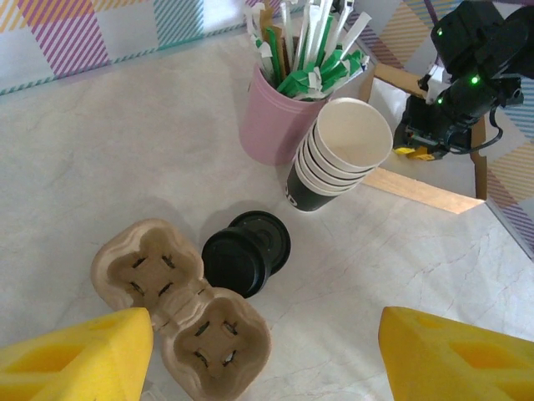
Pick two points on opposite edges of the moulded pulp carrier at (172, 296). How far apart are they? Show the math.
True size: about 21.4 cm
Edges: (117, 235), (249, 383)
Size in the image = sqrt((249 - 117)^2 + (383 - 235)^2) = 198 px
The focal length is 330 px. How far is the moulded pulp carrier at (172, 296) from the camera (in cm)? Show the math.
Distance = focal length * true size / size in the image = 330 * 21.4 / 198 = 35.7 cm
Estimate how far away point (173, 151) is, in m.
0.496
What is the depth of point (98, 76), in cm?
52.0
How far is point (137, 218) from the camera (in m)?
0.447
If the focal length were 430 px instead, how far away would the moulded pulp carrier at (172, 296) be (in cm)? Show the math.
Distance = focal length * true size / size in the image = 430 * 21.4 / 198 = 46.5 cm
